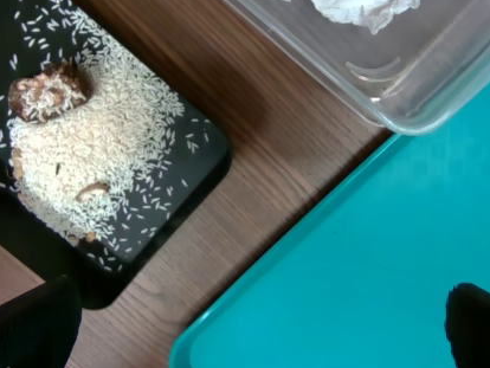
- the small brown food scrap at x=46, y=95 width across: 0.032 m
- the small brown food scrap at x=46, y=95 span: 0.062 m
- the small brown food scrap at x=46, y=95 camera range: 0.284 m
